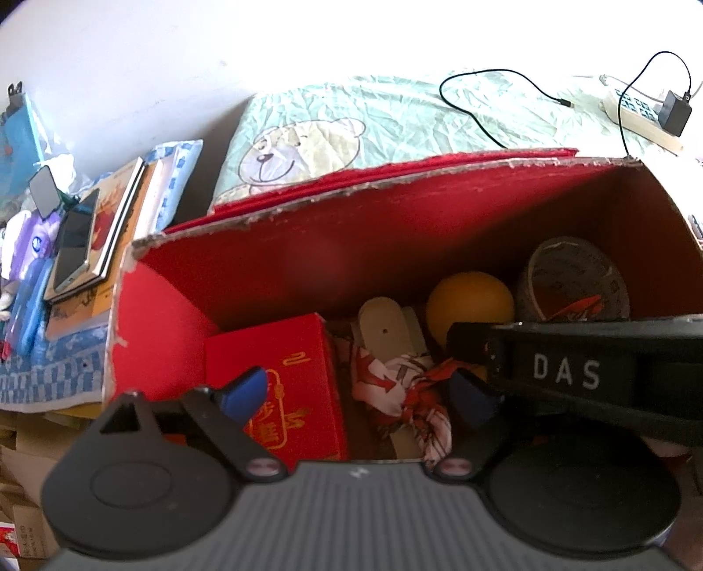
Give the depth of the red cardboard box @ [308, 259] relative to the camera.

~17 centimetres

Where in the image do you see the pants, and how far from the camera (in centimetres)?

No pants in view, so I can't say.

which one closer to camera, the spot at [168, 56] or the spot at [331, 390]?

The spot at [331, 390]

Where in the image can you see a red-and-white patterned fabric scarf?

[404, 387]

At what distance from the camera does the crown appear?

I can't spot any crown.

Along the viewing direction, how far away is the spot at [415, 430]?

~17 centimetres

Depth to the mint-green bear-print bed sheet @ [352, 119], please.

~38 centimetres

